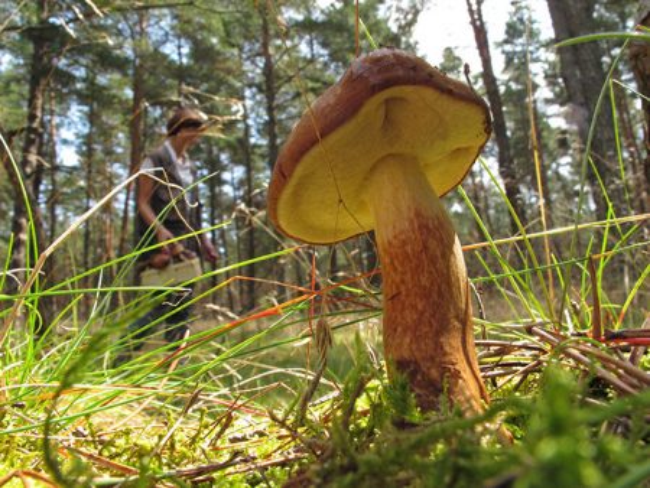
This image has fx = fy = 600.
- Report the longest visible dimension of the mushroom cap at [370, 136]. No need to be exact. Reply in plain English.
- Roughly 0.08 metres.
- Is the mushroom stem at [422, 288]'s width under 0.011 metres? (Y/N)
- N
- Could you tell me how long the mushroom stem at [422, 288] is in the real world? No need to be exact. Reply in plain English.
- 0.08 metres end to end.
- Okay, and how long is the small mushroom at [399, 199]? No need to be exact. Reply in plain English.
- My estimate is 0.11 metres.
